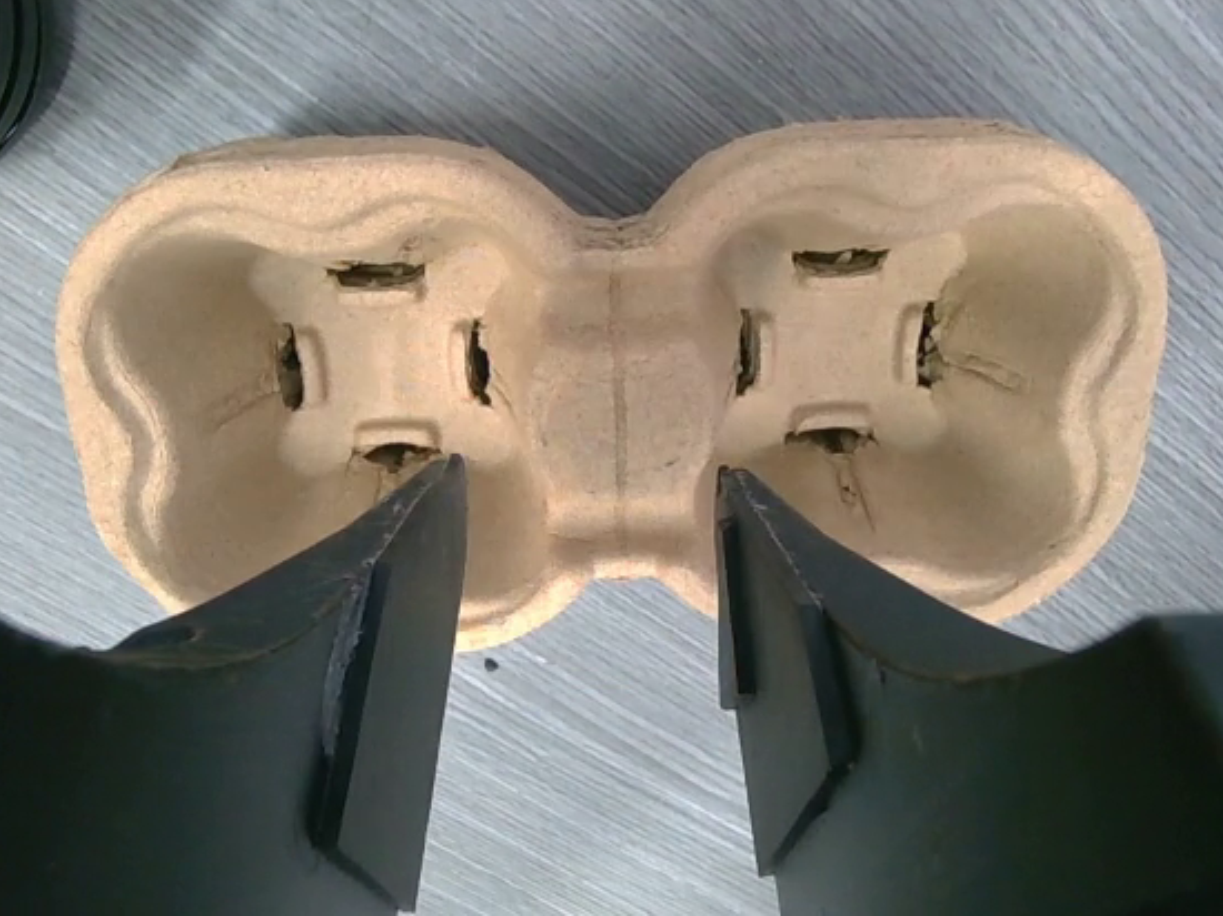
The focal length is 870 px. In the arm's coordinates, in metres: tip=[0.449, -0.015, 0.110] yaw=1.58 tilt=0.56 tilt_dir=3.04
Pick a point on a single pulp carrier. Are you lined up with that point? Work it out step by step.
Single pulp carrier: at (614, 325)
Spot straight below the gripper: (584, 437)
Gap right in the image ~ 0.005 m
Gap up in the image ~ 0.022 m
Image right, in the arm's axes = (cos(yaw), sin(yaw)) = (cos(1.58), sin(1.58)) = (-0.009, 1.000)
Image up, in the arm's axes = (-sin(yaw), cos(yaw)) = (-1.000, -0.009)
Move = gap right * image right + gap up * image up = 0.005 * (-0.009, 1.000) + 0.022 * (-1.000, -0.009) = (-0.022, 0.005) m
Target = tip + move = (0.449, -0.015) + (-0.022, 0.005) = (0.427, -0.010) m
Length of the move = sqrt((-0.022)**2 + 0.005**2) = 0.023 m
Lined up (within 0.02 m)? 0.023 >= 0.02, so no
